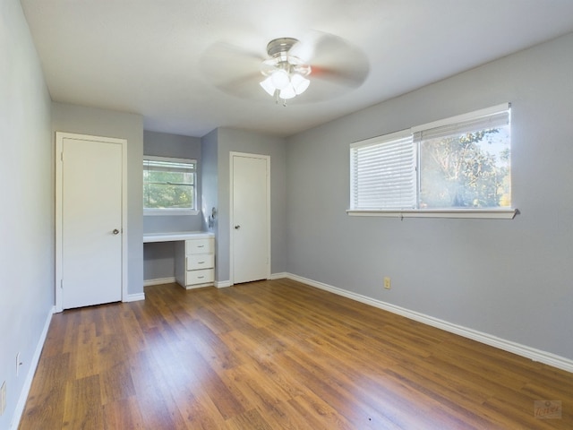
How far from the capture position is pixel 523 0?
1.81 m

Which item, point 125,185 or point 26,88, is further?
point 125,185

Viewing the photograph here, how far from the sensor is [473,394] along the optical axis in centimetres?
187

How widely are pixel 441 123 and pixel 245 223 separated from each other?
303 cm

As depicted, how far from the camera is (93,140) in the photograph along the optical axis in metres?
3.61

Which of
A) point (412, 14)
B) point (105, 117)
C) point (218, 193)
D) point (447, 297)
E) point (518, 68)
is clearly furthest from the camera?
point (218, 193)

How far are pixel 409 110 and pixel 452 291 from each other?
6.14 feet

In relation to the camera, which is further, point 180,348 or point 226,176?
point 226,176

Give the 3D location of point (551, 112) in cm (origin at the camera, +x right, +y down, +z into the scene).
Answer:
(196, -76, 223)

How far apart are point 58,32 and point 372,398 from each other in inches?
127

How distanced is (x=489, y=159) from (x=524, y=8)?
1.12 meters

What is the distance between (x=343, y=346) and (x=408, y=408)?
0.82 metres

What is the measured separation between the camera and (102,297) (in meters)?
3.67

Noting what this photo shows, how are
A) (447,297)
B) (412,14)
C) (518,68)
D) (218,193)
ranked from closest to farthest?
(412,14), (518,68), (447,297), (218,193)

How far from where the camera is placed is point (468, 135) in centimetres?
273

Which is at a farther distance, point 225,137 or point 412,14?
point 225,137

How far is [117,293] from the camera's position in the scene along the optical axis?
12.4 ft

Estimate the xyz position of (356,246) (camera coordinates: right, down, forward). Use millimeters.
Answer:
(895, 405, 3836)

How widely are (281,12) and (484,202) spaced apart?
2.24m

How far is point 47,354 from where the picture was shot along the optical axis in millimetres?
2424

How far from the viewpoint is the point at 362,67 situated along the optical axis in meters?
2.63

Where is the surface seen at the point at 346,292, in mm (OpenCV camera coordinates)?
(788, 1025, 3988)

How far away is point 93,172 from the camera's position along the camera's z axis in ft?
11.9
